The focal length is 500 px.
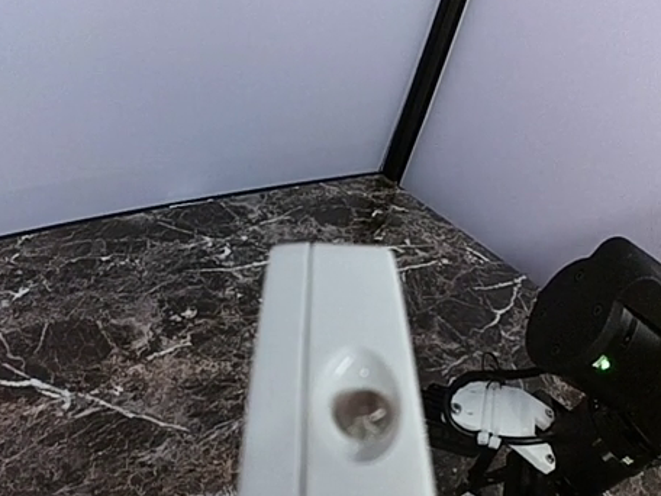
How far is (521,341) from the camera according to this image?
53.5 cm

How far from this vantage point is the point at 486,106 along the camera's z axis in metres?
0.749

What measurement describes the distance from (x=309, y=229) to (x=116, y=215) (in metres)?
0.234

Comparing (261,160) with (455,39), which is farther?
(455,39)

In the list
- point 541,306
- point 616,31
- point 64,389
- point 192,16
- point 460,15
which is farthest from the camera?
point 460,15

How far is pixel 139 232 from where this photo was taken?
0.509 m

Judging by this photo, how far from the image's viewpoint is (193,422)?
13.35 inches

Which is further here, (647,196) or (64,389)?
(647,196)

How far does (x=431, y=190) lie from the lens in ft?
2.822

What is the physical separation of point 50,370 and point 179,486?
0.137m

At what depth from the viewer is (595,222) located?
2.141ft

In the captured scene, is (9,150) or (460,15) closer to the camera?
(9,150)

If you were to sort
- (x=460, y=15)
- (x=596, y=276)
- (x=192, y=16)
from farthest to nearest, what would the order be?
1. (x=460, y=15)
2. (x=192, y=16)
3. (x=596, y=276)

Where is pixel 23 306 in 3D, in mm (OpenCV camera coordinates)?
(-266, 50, 373)

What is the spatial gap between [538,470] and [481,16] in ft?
2.281

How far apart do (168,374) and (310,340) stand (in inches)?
13.81

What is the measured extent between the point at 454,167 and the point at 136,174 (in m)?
0.513

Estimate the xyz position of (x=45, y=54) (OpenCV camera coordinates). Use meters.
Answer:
(-0.272, -0.186, 0.398)

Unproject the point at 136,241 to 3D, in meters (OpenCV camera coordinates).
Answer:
(-0.203, -0.007, 0.495)

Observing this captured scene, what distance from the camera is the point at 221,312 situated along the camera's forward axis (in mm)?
447

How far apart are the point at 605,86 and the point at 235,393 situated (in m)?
0.615

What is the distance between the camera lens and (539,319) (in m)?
0.227

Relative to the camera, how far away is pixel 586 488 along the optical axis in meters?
0.237
